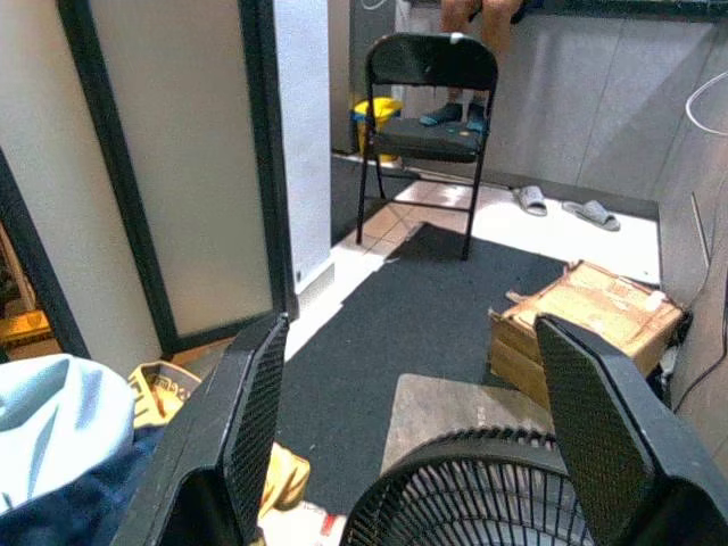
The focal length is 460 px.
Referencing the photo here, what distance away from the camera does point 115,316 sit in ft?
3.044

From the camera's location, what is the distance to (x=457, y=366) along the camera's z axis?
1.160m

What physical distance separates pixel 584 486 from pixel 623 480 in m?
0.017

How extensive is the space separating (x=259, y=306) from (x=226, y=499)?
1191 mm

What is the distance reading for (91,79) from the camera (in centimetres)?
80.2

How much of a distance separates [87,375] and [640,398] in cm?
28.1

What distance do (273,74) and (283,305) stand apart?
584mm

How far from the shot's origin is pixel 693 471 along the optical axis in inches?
2.55

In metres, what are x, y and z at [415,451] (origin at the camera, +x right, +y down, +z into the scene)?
(0.039, 0.140, 0.359)

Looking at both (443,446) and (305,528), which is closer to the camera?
(443,446)

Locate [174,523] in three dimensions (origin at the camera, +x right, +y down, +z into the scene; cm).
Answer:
(-2.6, 3.5, 6.3)

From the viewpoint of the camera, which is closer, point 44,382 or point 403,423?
point 44,382

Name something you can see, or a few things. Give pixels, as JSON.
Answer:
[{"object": "black folding chair", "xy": [432, 85]}]

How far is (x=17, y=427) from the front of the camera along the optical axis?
0.257 metres

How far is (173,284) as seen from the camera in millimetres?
1067

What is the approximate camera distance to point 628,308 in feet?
3.394

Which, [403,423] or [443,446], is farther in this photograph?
[403,423]

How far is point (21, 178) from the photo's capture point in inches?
28.23
